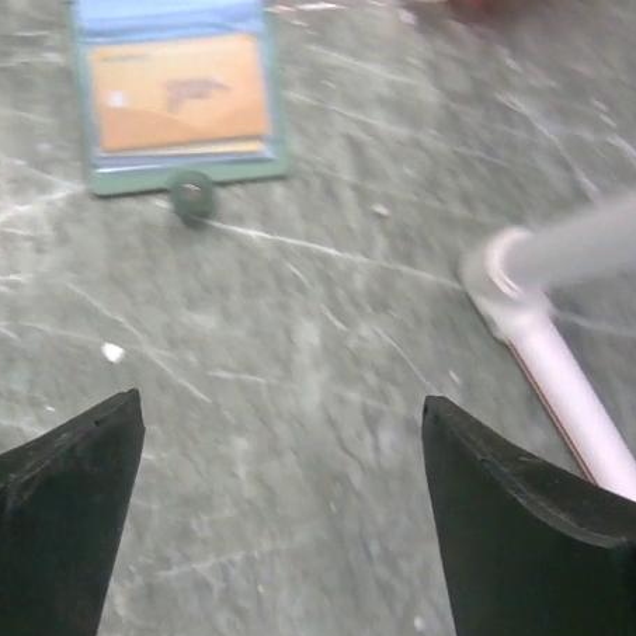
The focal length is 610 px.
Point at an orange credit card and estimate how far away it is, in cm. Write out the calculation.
Pixel: (177, 87)
Endpoints: (93, 101), (265, 85)
Size in pixels = sqrt((265 - 93)^2 + (101 - 85)^2) = 173 px
Actual size: about 8.8 cm
Depth = focal length * actual size / size in pixels = 610 * 8.8 / 173 = 31.0 cm
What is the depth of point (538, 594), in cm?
7.7
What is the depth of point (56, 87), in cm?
31.4
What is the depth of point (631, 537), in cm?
6.5
